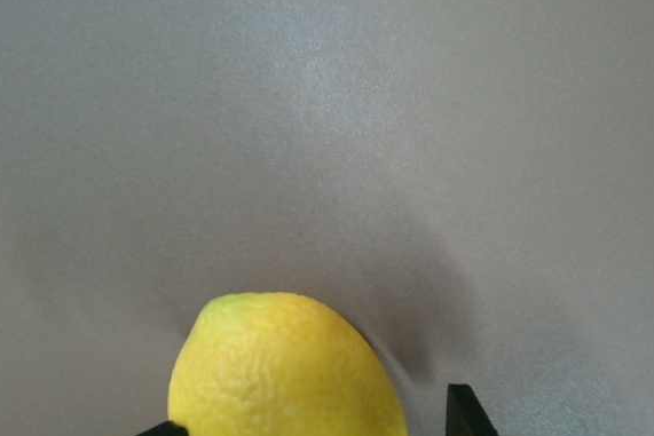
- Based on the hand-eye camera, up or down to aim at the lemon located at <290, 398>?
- Up.
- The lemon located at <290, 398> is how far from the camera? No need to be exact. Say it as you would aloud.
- Thirteen centimetres.
